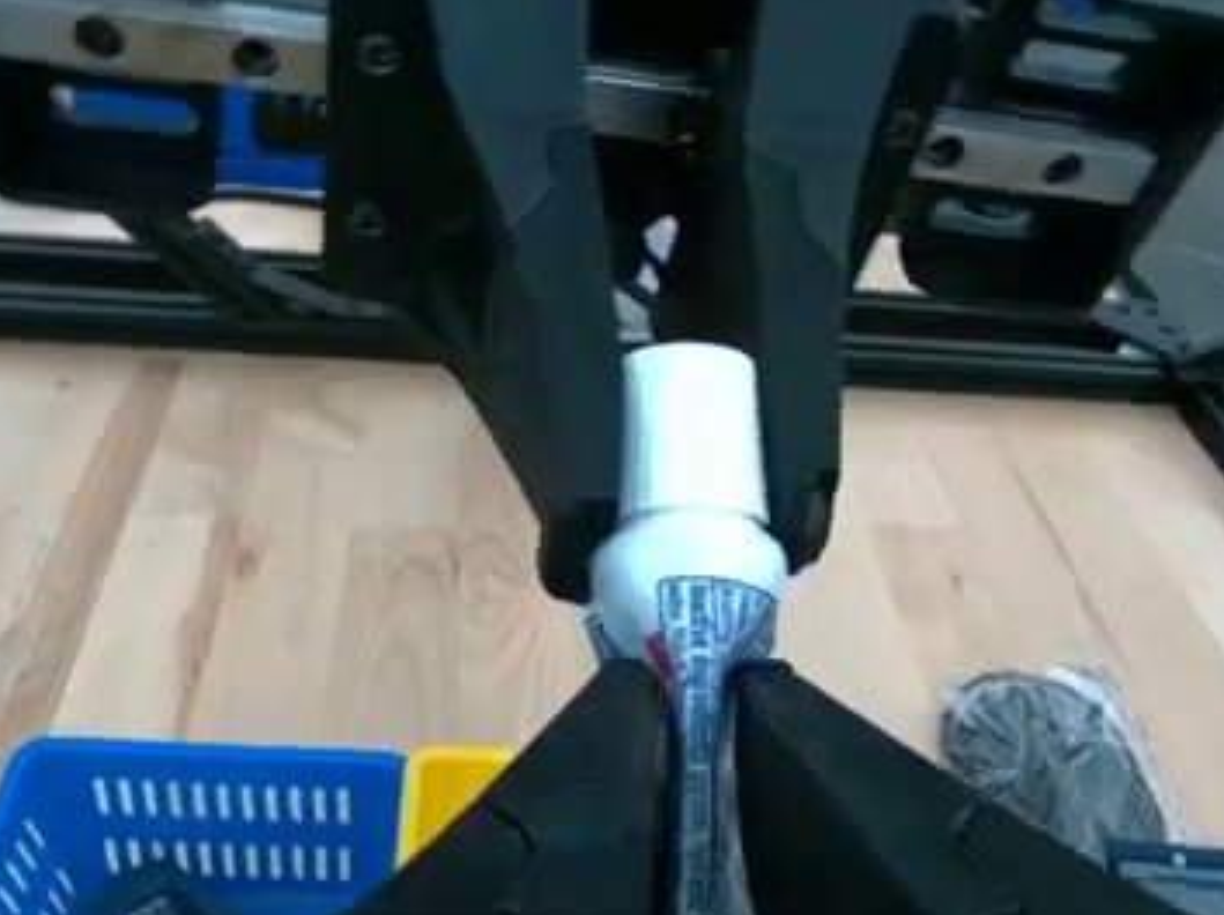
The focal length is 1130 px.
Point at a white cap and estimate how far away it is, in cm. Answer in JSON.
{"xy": [688, 379], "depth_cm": 11.3}
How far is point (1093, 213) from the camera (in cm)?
18.3
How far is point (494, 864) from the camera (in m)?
0.065
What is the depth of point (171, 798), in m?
0.326
